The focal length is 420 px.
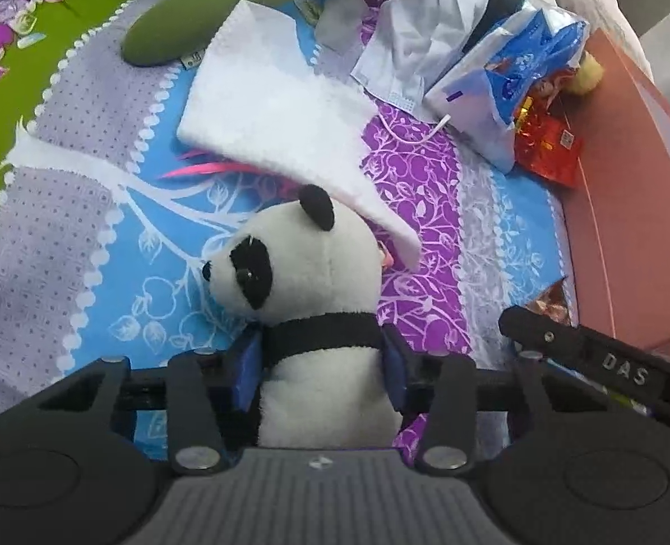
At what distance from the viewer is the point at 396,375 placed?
114 mm

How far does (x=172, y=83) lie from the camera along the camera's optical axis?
202mm

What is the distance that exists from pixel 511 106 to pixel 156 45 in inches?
9.08

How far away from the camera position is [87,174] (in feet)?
0.52

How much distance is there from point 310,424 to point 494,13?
1.183 feet

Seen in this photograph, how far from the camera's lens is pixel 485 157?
0.998 ft

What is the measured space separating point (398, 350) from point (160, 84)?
0.18 metres

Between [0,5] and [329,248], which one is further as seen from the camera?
[0,5]

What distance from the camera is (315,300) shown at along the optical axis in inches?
5.11

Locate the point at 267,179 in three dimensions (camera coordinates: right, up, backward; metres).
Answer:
(-0.034, 0.047, -0.206)

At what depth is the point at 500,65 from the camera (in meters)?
0.26

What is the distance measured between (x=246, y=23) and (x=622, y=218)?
31.1 cm

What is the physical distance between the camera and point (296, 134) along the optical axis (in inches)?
8.38

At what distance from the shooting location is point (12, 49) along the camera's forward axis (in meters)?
0.15

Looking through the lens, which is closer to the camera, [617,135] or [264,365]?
[264,365]

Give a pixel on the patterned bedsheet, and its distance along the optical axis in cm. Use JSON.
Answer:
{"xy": [60, 242], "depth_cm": 14.5}

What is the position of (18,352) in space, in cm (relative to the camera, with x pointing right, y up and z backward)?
(-12.3, -3.4, -12.8)

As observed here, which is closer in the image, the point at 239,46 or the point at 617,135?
the point at 239,46

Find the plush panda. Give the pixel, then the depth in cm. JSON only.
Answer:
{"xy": [310, 298], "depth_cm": 12.9}
